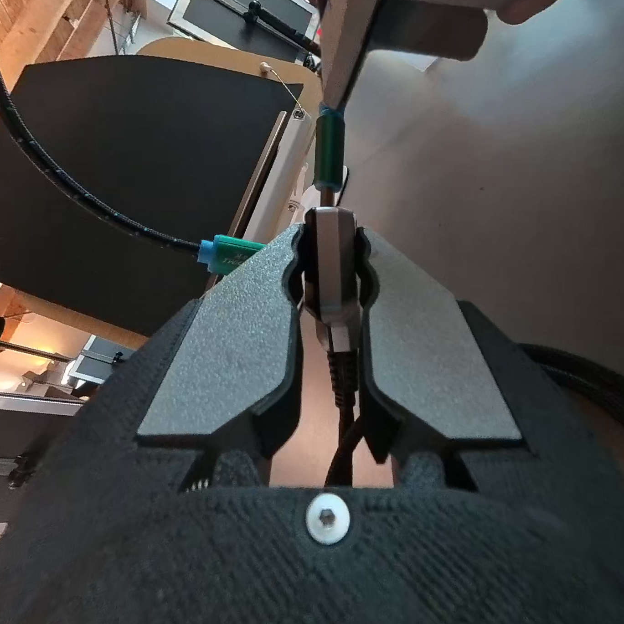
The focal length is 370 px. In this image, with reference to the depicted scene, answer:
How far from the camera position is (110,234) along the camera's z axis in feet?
1.20

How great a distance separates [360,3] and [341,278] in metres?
0.09

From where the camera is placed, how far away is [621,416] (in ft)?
0.39

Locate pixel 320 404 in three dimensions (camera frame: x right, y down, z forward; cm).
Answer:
(0.8, 7.2, 30.8)

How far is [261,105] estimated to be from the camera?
361 mm

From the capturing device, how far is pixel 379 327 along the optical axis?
86 mm

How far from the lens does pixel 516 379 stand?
0.07 m

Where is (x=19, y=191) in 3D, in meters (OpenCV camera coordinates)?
(-0.325, -0.138, 0.415)

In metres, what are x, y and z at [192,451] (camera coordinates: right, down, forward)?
(-0.020, 0.023, 0.067)

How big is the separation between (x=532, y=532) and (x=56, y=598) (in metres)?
0.06

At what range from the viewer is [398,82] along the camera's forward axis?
38.6 cm

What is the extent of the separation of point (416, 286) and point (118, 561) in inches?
3.09

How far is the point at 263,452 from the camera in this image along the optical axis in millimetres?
79

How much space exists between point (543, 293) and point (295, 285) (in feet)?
0.39

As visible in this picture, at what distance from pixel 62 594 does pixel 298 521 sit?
2.8 centimetres

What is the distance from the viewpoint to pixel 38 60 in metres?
4.78

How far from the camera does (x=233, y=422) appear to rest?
70mm
